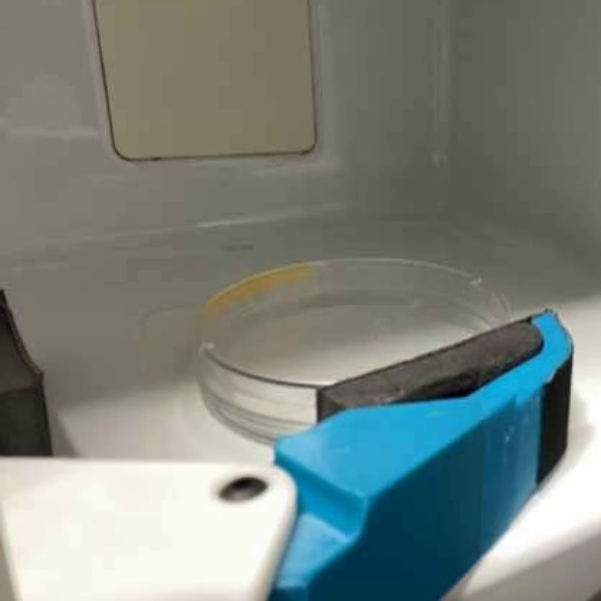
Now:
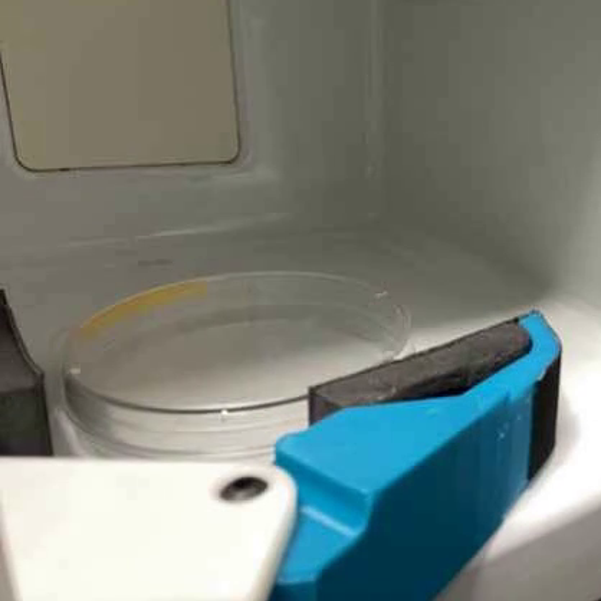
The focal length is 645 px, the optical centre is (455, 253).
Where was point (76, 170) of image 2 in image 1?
[167, 159]
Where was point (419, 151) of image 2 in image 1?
[488, 141]
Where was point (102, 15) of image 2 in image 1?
[192, 10]
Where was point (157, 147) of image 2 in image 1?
[240, 137]
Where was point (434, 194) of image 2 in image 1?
[504, 183]
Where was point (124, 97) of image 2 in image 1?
[211, 89]
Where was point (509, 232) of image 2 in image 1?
[584, 221]
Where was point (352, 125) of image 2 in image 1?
[421, 115]
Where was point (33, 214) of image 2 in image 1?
[127, 202]
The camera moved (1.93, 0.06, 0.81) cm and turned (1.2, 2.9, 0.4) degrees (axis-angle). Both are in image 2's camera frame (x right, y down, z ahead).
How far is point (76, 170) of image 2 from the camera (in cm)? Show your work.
Same point in image 1: (167, 159)
Lens distortion: small
With the camera's turn undone = (167, 159) rotated by (-1.2, -2.9, -0.4) degrees = (127, 173)
Shift in x = 127 - 76 = 51 px
Pixels from centre = 127 - 455 = -328 px
Depth = (focal length * move right - pixels from centre * move ahead) / shift = (645 * 1.93 - (-328) * 0.81) / 51 = (1244.85 - (-265.68)) / 51 = 1510.53 / 51 = 29.6 cm
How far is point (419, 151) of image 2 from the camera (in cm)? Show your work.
Same point in image 1: (488, 141)
Lens distortion: small
With the camera's turn undone = (488, 141) rotated by (-1.2, -2.9, -0.4) degrees = (455, 155)
Shift in x = 455 - 419 = 36 px
Pixels from centre = 455 - 455 = 0 px
Depth = (focal length * move right - pixels from centre * move ahead) / shift = (645 * 1.93 - 0 * 0.81) / 36 = (1244.85 - 0) / 36 = 1244.85 / 36 = 34.6 cm
